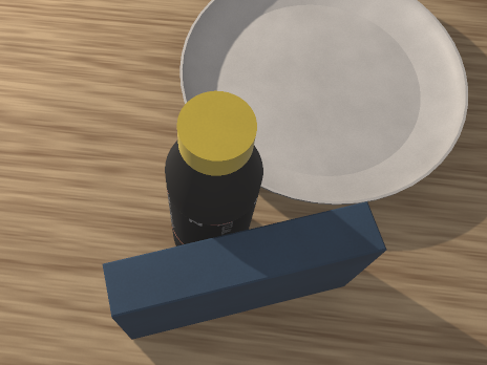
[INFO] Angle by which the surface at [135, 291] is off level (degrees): 0°
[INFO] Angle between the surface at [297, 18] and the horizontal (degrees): 0°
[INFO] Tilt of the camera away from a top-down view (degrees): 24°
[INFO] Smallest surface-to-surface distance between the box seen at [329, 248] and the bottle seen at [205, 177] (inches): 0.2 in
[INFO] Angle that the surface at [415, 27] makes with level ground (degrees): 28°
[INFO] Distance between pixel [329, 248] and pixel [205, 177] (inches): 2.6 in
